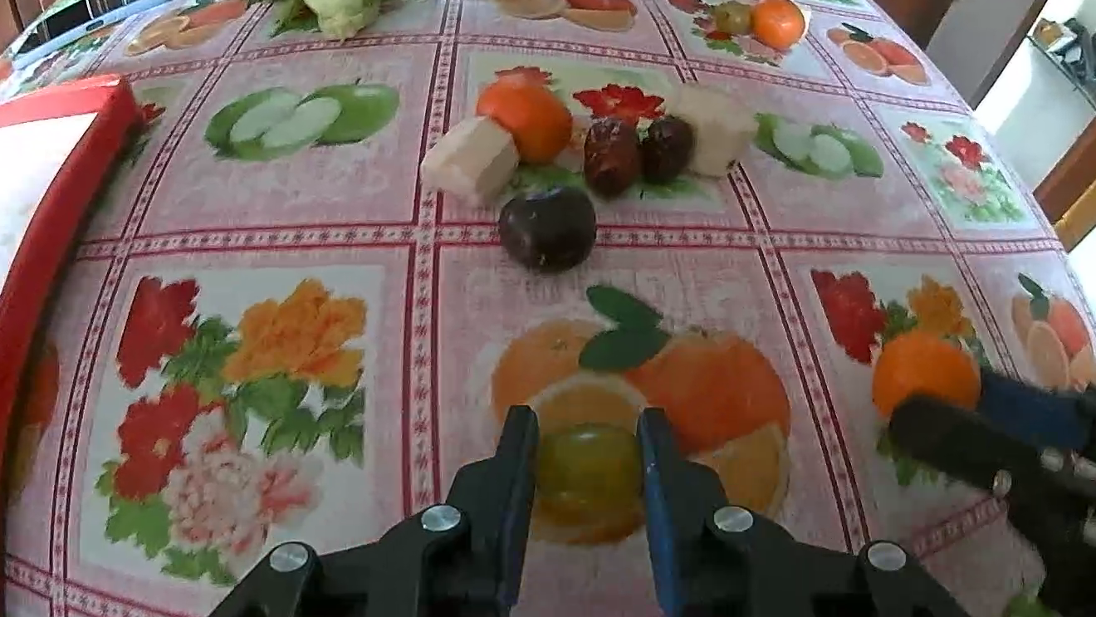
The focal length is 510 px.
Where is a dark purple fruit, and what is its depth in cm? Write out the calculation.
Position in the image: (548, 231)
Opposite edges: (498, 238), (596, 225)
Size in pixels = sqrt((596 - 498)**2 + (238 - 225)**2) = 99 px
Real size ~ 3.0 cm
Depth = focal length * real size / size in pixels = 510 * 3.0 / 99 = 15.5 cm
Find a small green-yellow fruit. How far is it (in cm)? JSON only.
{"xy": [589, 472], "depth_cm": 11.3}
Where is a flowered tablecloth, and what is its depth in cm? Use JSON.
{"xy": [261, 227], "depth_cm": 14.7}
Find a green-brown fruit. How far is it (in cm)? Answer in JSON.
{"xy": [732, 17], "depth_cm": 27.3}
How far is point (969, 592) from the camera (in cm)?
11.8
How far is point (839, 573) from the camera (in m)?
0.066
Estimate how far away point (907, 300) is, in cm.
18.6
